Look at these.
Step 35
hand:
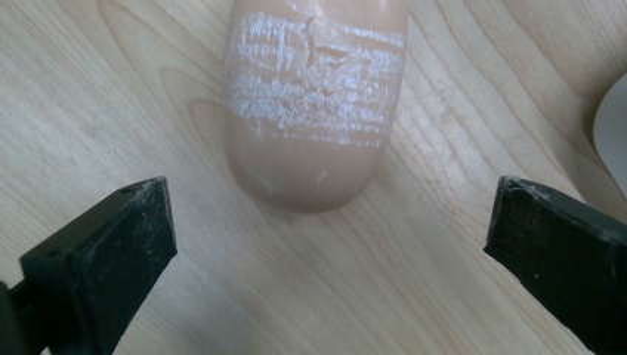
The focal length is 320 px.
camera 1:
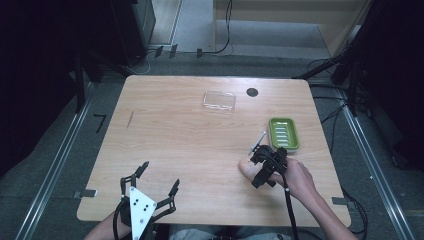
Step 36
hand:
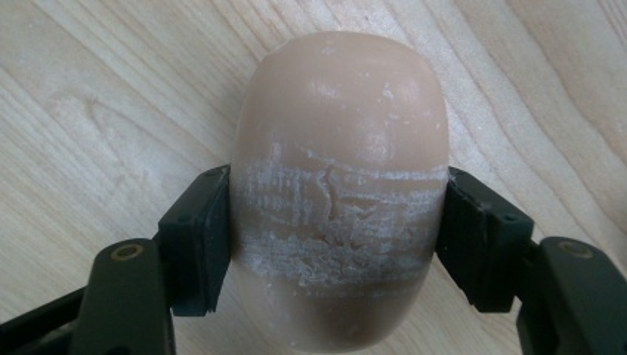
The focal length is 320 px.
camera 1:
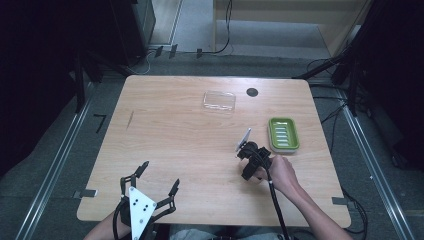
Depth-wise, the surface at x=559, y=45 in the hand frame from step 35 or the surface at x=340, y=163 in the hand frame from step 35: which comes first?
surface at x=340, y=163 in the hand frame from step 35
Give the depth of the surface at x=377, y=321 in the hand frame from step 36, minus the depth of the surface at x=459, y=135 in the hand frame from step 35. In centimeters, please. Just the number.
-5.0
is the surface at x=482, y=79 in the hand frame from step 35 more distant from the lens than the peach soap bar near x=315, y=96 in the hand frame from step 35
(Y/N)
Y
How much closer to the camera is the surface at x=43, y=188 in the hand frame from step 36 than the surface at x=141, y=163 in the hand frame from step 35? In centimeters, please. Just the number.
2.2
